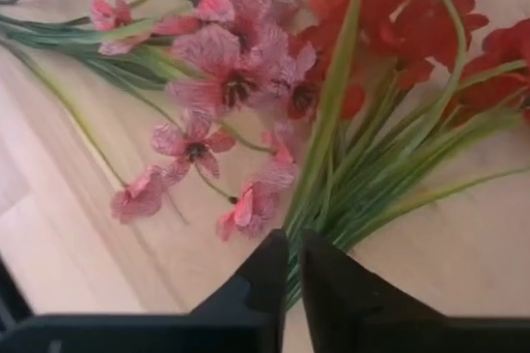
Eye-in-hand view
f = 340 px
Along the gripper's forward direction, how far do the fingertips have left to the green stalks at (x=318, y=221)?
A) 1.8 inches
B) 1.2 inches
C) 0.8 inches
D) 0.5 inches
A)
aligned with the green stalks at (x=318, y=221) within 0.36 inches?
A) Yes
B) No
B)
